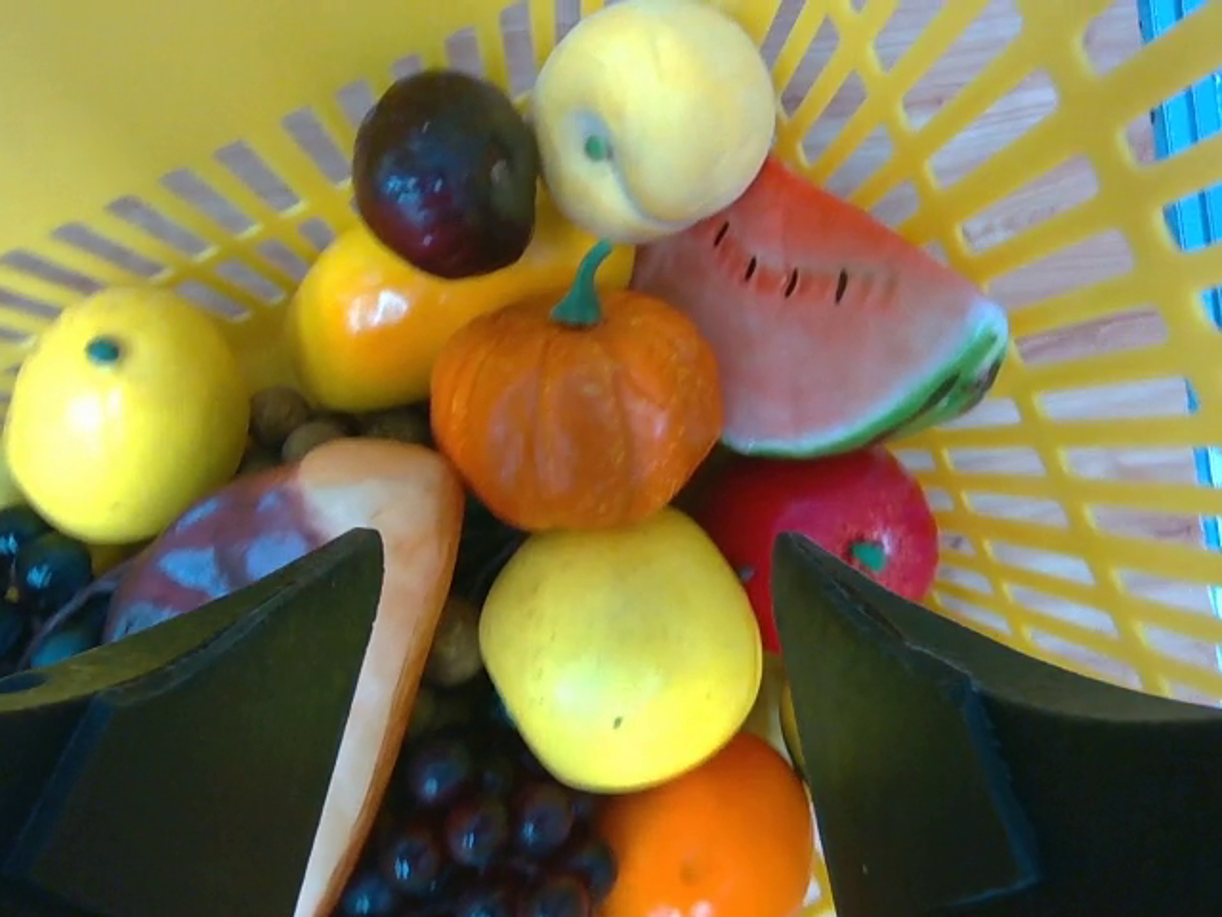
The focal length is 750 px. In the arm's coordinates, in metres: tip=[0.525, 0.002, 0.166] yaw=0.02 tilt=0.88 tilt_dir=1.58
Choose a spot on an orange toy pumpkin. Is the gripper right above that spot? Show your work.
Orange toy pumpkin: at (579, 402)
Going straight down, the gripper lands at: (577, 534)
Gap right in the image ≈ 0.002 m
Gap up in the image ≈ 0.031 m
Image right, in the arm's axes = (cos(yaw), sin(yaw)) = (cos(0.02), sin(0.02)) = (1.000, 0.020)
Image up, in the arm's axes = (-sin(yaw), cos(yaw)) = (-0.020, 1.000)
Move = gap right × image right + gap up × image up = 0.002 × (1.000, 0.020) + 0.031 × (-0.020, 1.000) = (0.001, 0.031) m
Goal = tip + move = (0.525, 0.002) + (0.001, 0.031) = (0.526, 0.033) m
Length of the move = √(0.001² + 0.031²) = 0.031 m
Lined up (within 0.02 m)? 0.031 ≥ 0.02, so no
